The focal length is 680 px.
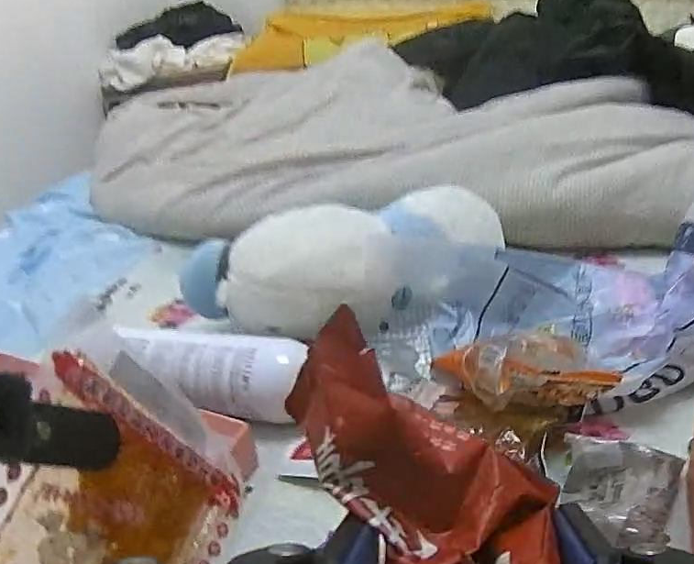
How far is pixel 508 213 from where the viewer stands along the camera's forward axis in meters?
0.630

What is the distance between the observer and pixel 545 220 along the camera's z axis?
626 mm

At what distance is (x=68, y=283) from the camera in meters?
0.760

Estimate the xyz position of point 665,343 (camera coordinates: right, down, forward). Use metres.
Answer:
(0.207, 0.037, 0.409)

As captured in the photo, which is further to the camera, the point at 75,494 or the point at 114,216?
the point at 114,216

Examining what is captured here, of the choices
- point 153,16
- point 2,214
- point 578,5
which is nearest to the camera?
point 578,5

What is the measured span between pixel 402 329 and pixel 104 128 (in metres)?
0.916

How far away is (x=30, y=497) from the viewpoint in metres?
0.189

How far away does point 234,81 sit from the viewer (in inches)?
56.91

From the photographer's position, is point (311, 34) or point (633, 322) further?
point (311, 34)

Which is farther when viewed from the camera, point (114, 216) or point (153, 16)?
point (153, 16)

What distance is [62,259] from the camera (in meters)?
0.822

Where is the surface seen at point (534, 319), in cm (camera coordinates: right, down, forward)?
(14.1, 2.7, 50.0)

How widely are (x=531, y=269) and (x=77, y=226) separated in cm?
67.2

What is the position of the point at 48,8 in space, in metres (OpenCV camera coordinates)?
(-0.846, -0.762, 1.652)

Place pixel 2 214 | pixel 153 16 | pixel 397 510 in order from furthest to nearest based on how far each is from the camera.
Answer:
1. pixel 153 16
2. pixel 2 214
3. pixel 397 510

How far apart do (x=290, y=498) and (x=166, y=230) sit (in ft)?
1.562

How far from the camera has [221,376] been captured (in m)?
0.465

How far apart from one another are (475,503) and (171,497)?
0.455ft

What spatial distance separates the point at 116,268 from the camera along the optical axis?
77.5cm

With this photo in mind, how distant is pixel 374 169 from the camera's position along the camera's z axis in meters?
0.697

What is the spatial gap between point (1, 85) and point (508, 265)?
1.536m

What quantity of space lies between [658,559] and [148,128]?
1.117 meters
